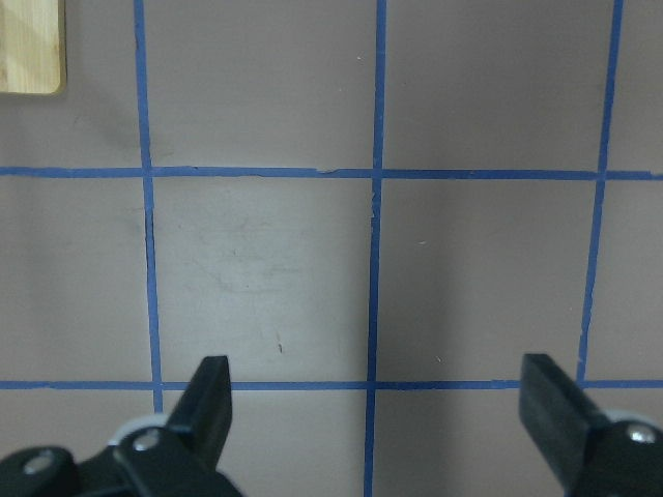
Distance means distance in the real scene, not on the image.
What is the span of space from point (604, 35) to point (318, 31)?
289mm

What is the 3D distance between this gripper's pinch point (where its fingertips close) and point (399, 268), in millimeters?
367

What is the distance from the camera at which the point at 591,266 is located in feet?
1.733

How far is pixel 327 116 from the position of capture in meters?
0.494

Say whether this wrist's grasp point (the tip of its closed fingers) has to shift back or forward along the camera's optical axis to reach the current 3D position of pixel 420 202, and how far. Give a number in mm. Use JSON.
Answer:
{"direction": "forward", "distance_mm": 352}

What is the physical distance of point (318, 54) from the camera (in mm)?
483

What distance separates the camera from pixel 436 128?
49.9cm

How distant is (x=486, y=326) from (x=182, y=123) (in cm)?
38.8

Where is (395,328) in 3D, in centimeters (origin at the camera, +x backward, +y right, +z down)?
(-53.3, 6.1, 9.0)

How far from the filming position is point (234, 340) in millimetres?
530

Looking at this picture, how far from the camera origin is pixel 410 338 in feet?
1.757

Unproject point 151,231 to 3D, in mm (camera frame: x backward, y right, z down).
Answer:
(-508, -197, -16)

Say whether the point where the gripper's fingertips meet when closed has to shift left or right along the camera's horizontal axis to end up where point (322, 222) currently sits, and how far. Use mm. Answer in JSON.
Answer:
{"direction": "left", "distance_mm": 30}

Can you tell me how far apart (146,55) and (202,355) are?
1.039 ft

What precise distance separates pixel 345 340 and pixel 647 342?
342 millimetres

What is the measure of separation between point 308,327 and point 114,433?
25.1 cm

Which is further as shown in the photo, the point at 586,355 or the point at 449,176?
the point at 586,355

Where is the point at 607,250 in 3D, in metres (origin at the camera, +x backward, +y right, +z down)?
(-0.526, 0.291, 0.003)

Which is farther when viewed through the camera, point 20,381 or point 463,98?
point 20,381

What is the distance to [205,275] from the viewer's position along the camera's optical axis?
0.517 m

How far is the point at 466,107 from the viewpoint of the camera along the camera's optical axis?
0.496m

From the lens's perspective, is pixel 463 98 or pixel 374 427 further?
pixel 374 427

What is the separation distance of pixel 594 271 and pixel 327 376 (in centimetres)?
31.4

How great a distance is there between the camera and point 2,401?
0.534 meters

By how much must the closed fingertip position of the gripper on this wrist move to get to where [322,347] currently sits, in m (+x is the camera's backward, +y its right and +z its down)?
(-0.375, -0.030, 0.072)
